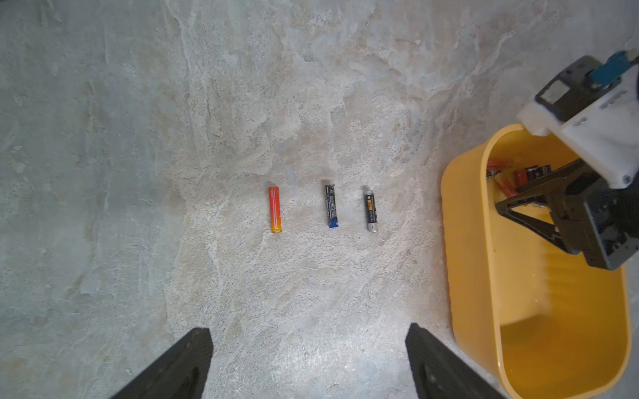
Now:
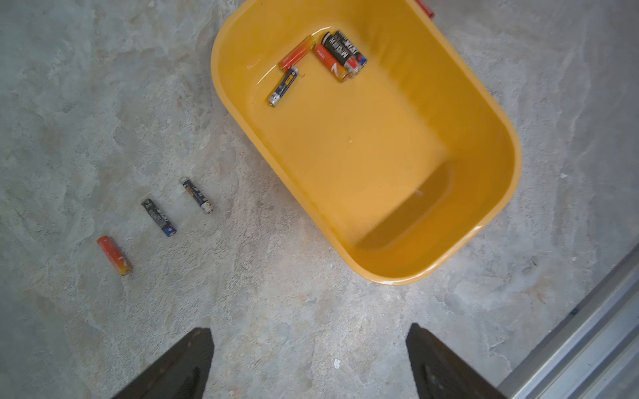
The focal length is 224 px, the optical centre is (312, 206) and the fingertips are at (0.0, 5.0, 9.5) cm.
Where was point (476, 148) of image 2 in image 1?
[580, 326]
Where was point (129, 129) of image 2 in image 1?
[347, 116]
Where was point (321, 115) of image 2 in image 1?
[486, 220]
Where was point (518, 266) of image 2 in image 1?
out of view
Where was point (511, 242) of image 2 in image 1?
out of view
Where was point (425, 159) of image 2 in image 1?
[529, 303]
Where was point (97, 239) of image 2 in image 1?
[264, 182]
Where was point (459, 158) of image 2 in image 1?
[556, 321]
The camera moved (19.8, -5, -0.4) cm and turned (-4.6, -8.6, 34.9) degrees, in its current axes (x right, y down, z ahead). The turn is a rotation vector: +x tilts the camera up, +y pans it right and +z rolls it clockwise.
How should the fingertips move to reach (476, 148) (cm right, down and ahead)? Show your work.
In image 1: (580, 326)
Lens distortion: small
Corrected for the turn = (580, 326) rotated by (4.6, 8.6, -34.9) degrees = (699, 107)
Shift in x = 699 - 476 = 223 px
Pixels from centre = 699 - 312 = 387 px
Depth = (focal length * move right - pixels from centre * move ahead) / shift = (224 * 19.8 - 387 * (-0.4)) / 223 = (4435.2 - (-154.8)) / 223 = 4590 / 223 = 20.6 cm
Right of the camera ≈ 15.2 cm
Down from the camera ≈ -5.1 cm
Offset = (right, down, depth) - fingertips = (15.2, -5.1, 20.6) - (0.0, 5.0, 9.5) = (15.2, -10.1, 11.1) cm
Between the fingers? no
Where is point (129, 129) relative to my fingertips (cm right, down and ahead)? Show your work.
In image 1: (347, 116)
Lens distortion: small
Corrected for the turn = (347, 116) rotated by (4.6, 8.6, -34.9) degrees = (315, 79)
Shift in x = 315 - 129 = 186 px
Pixels from centre = 315 - 312 = 3 px
Depth = (focal length * move right - pixels from centre * move ahead) / shift = (224 * 19.8 - 3 * (-0.4)) / 186 = (4435.2 - (-1.2)) / 186 = 4436.4 / 186 = 23.9 cm
Right of the camera ≈ -19.4 cm
Down from the camera ≈ -7.8 cm
Offset = (right, down, depth) - fingertips = (-19.4, -7.8, 23.9) - (0.0, 5.0, 9.5) = (-19.4, -12.8, 14.4) cm
Between the fingers? no
